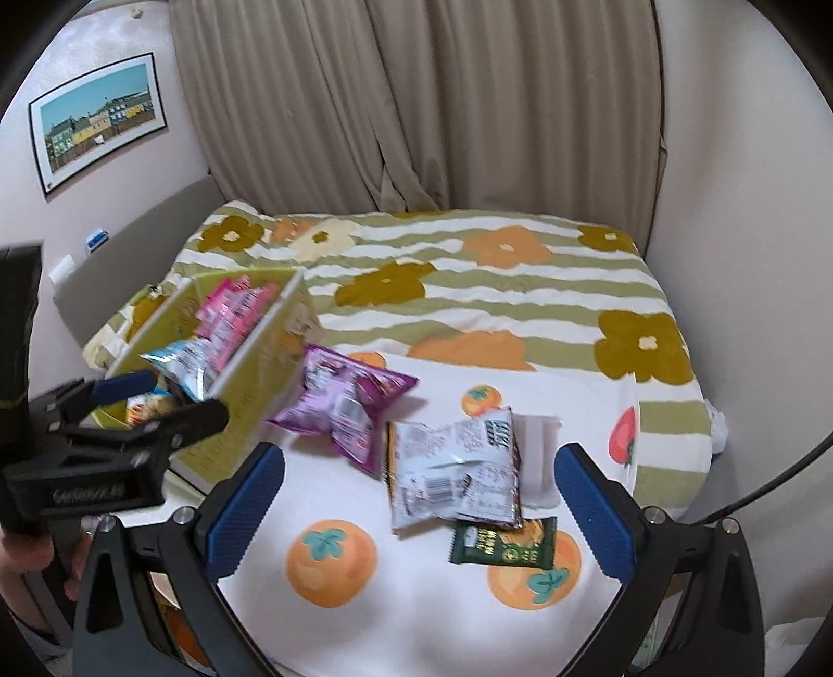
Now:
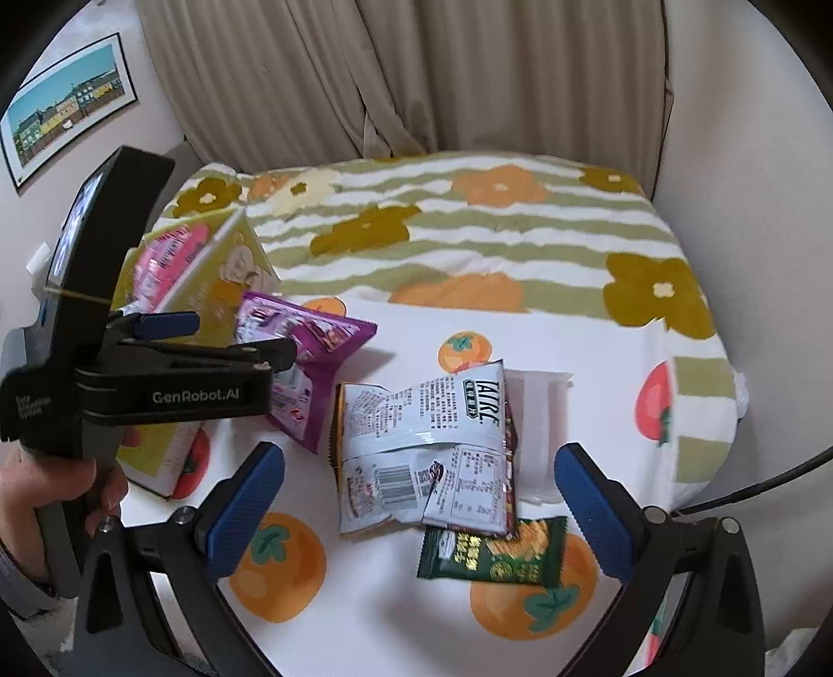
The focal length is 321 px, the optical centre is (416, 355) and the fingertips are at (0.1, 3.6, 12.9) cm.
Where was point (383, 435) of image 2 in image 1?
[431, 456]
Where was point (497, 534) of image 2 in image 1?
[509, 524]
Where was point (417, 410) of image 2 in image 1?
[454, 439]
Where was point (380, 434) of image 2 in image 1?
[429, 456]
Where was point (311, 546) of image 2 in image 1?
[364, 543]
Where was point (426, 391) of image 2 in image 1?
[459, 427]
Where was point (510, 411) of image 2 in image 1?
[516, 443]
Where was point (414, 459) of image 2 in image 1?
[453, 472]
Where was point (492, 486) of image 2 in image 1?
[505, 490]
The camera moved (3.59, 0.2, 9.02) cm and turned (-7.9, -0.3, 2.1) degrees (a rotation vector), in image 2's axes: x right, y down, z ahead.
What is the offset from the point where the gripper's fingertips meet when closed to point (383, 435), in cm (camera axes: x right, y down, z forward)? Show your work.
Same point in image 1: (431, 456)
Lens distortion: small
With the camera's turn undone = (431, 456) rotated by (7.9, 0.3, -2.1) degrees = (435, 409)
Disparity in x = 435 - 383 = 52 px
Pixels from centre = 435 - 416 = 19 px
Depth = (focal length · move right - pixels from centre · move ahead) / disparity = (321 · 3.59 - 19 · 9.02) / 52 = (1152.39 - 171.38) / 52 = 981.01 / 52 = 18.9 cm
Right of the camera = (x - centre x) · depth / focal length = (383 - 416) · 18.9 / 321 = -1.9 cm
Down from the camera = (y - centre y) · depth / focal length = (435 - 355) · 18.9 / 321 = 4.7 cm
Offset = (right, down, depth) - fingertips = (-1.9, 4.7, 18.9) - (0.1, 3.6, 12.9) = (-2.0, 1.1, 6.0) cm
Between the fingers? no
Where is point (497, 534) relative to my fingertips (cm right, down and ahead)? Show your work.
Same point in image 1: (509, 524)
Lens distortion: too large to triangulate
Depth by eye ≈ 16.0 cm
Right of the camera ≈ 4.7 cm
Down from the camera ≈ 10.3 cm
Offset = (right, down, depth) - fingertips = (4.7, 10.3, 16.0) - (0.1, 3.6, 12.9) = (4.6, 6.7, 3.1) cm
Between the fingers? no
